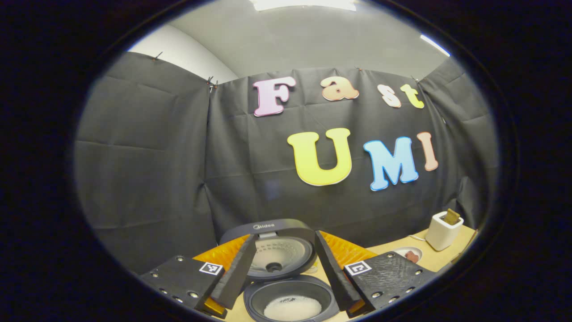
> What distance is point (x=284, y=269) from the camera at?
About 0.275 meters from the camera.
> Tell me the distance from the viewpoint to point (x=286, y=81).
Roughly 0.878 meters.
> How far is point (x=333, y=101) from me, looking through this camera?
0.808 meters or so.
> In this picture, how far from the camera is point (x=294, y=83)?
It's about 0.870 meters away.
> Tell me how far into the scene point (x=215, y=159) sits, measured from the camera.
That's 0.808 meters.
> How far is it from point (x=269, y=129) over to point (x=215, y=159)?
Just about 0.398 meters.
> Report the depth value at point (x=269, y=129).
Around 0.815 meters.
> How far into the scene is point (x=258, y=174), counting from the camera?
Its depth is about 0.769 meters.
